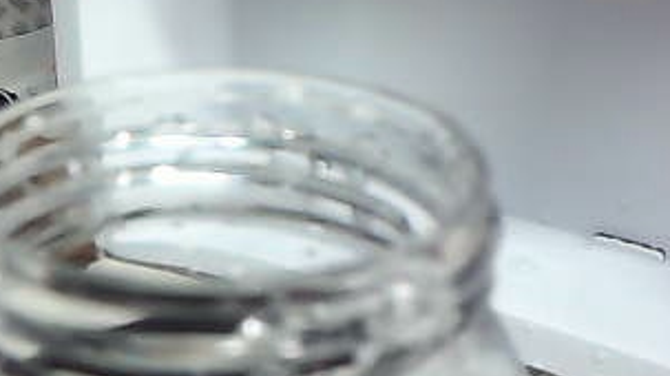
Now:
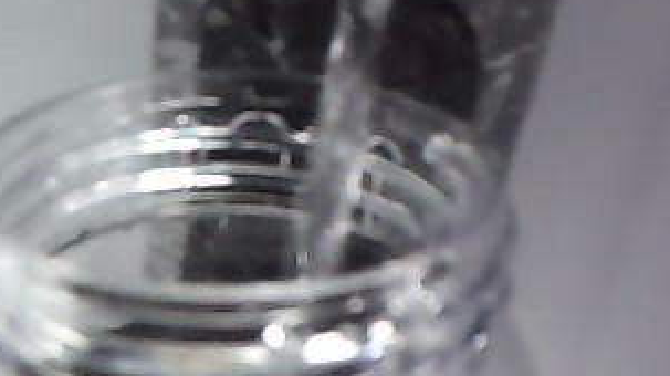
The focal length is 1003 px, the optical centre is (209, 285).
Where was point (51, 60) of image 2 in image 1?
out of view
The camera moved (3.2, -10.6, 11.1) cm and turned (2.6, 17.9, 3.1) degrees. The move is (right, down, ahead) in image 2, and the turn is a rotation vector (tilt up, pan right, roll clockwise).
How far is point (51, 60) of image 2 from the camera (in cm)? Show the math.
In image 1: out of view, so can't triangulate
Estimated depth ≈ 13.2 cm
